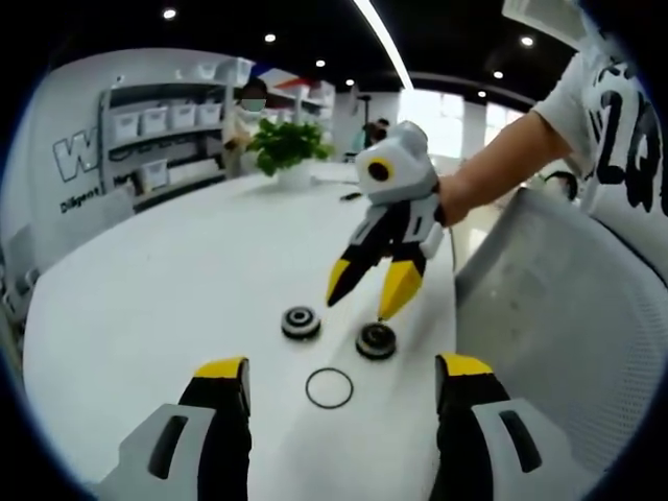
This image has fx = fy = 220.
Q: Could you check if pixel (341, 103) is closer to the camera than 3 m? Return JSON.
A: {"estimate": false}
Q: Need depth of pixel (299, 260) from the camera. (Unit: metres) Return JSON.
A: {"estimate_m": 0.375}
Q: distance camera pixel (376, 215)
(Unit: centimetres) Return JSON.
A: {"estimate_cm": 24.2}
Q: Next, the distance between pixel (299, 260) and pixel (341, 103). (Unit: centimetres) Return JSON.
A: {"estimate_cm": 485.2}
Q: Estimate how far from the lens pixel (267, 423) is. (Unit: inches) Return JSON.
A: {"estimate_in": 5.5}
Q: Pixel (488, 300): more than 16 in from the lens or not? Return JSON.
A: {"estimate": false}
